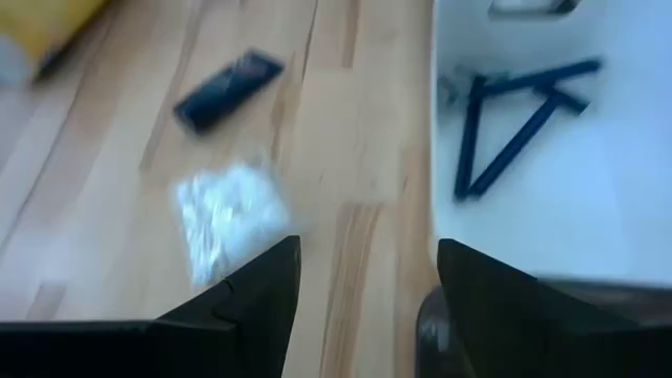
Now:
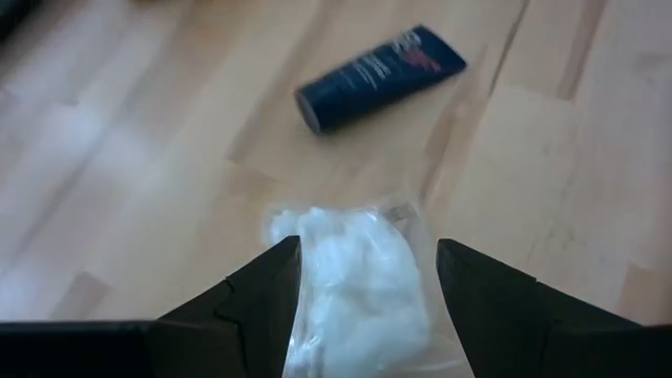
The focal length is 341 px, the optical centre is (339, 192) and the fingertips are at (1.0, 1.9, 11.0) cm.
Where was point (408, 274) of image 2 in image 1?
[263, 189]
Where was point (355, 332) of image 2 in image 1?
[238, 229]
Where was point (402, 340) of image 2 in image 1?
[265, 221]
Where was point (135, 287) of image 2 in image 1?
[88, 277]
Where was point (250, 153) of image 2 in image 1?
[154, 160]
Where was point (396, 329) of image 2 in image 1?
[262, 217]
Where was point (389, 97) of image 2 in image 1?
[237, 99]
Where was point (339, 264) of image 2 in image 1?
[222, 198]
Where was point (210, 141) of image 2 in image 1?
[123, 160]
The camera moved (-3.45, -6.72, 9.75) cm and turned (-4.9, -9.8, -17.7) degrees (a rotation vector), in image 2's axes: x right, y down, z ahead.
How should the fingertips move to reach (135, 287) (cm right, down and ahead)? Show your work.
Match in image 1: (88, 277)
Lens distortion: small
Without the rotation = (88, 277) rotated by (4.9, 9.8, 17.7) degrees = (162, 177)
Parallax in y = 177 - 287 = -110 px
Pixels from centre = 177 - 192 = -15 px
Depth = (focal length * move down - pixels from centre * move ahead) / parallax = (341 * (-6.72) - (-15) * 9.75) / (-110) = (-2291.52 - (-146.25)) / (-110) = -2145.27 / (-110) = 19.5 cm
Right of the camera = (x - centre x) * depth / focal length = (135 - 339) * 19.5 / 341 = -11.7 cm
Down from the camera = (y - centre y) * depth / focal length = (287 - 192) * 19.5 / 341 = 5.4 cm
From the fingertips = (right, down, depth) - fingertips = (-11.7, 5.4, 19.5) - (1.0, 1.9, 11.0) = (-12.7, 3.5, 8.5) cm
Between the fingers? no
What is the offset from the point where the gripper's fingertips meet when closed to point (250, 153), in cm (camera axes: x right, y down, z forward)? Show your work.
Match in image 1: (154, 160)
Lens distortion: small
Without the rotation = (154, 160) rotated by (4.9, 9.8, 17.7) degrees = (242, 90)
Parallax in y = 90 - 153 = -63 px
Pixels from centre = 90 - 192 = -102 px
Depth = (focal length * move down - pixels from centre * move ahead) / parallax = (341 * (-6.72) - (-102) * 9.75) / (-63) = (-2291.52 - (-994.5)) / (-63) = -1297.02 / (-63) = 20.6 cm
Right of the camera = (x - centre x) * depth / focal length = (250 - 339) * 20.6 / 341 = -5.4 cm
Down from the camera = (y - centre y) * depth / focal length = (153 - 192) * 20.6 / 341 = -2.4 cm
From the fingertips = (right, down, depth) - fingertips = (-5.4, -2.4, 20.6) - (1.0, 1.9, 11.0) = (-6.4, -4.3, 9.6) cm
Between the fingers? no
